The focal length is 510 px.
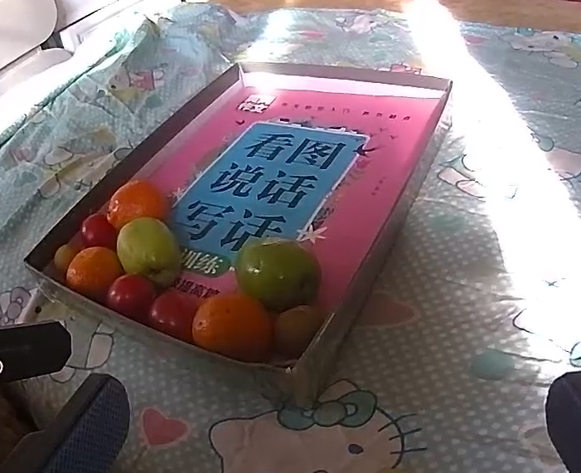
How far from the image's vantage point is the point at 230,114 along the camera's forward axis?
0.483 m

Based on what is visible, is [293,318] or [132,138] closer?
[293,318]

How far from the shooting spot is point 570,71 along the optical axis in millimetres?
473

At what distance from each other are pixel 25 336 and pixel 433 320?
8.34 inches

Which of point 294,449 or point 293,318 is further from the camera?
point 293,318

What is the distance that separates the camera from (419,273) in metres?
0.305

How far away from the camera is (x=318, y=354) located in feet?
0.809

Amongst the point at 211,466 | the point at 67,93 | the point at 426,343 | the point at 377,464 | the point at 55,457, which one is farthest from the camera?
the point at 67,93

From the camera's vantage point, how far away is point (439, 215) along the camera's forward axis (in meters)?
0.339

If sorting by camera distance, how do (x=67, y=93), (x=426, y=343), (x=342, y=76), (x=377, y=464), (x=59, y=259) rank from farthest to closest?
(x=67, y=93) → (x=342, y=76) → (x=59, y=259) → (x=426, y=343) → (x=377, y=464)

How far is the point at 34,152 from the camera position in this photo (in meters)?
0.527

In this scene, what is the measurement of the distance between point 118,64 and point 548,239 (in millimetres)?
550

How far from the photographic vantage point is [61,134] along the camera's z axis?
0.524 metres

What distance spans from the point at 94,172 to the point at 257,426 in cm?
29.9

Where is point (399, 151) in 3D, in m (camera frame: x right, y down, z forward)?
(0.085, -0.067, 0.390)

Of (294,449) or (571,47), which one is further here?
(571,47)

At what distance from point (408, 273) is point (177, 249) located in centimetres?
14.6

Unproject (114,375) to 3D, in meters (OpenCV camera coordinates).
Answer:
(-0.110, 0.085, 0.295)

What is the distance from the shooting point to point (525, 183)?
348 mm

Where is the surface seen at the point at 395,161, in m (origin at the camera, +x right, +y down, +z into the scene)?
(0.081, -0.058, 0.383)

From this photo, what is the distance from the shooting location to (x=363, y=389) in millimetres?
255

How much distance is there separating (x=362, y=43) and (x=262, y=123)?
210 mm

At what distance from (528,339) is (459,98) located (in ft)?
0.909
